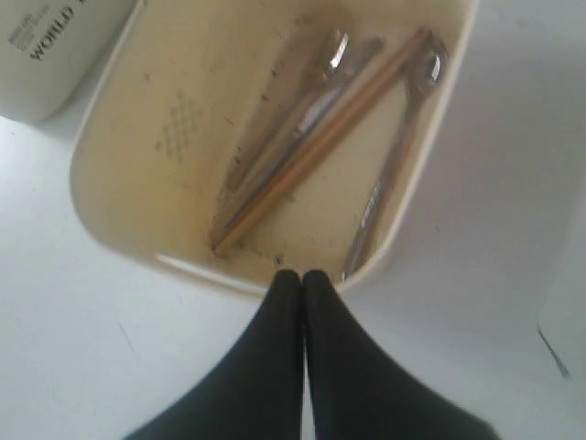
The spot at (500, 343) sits 323 millimeters from the camera.
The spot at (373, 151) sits 366 millimeters from the camera.
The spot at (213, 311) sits 353 millimeters from the camera.
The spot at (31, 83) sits 423 millimeters from the camera.
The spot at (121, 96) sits 283 millimeters from the camera.
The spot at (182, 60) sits 318 millimeters from the camera.
